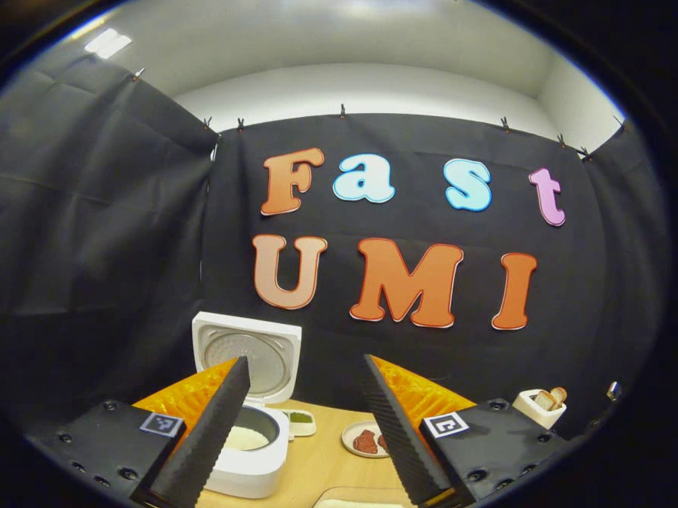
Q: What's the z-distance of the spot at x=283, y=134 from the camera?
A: Roughly 104.3 cm.
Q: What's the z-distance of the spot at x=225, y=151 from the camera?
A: Roughly 112.1 cm.
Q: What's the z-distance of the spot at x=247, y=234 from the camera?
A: Roughly 101.0 cm.
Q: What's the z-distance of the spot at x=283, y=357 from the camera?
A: Roughly 44.2 cm.
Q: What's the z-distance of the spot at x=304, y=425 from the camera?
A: Roughly 59.5 cm.
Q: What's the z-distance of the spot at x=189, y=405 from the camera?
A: Roughly 7.1 cm.
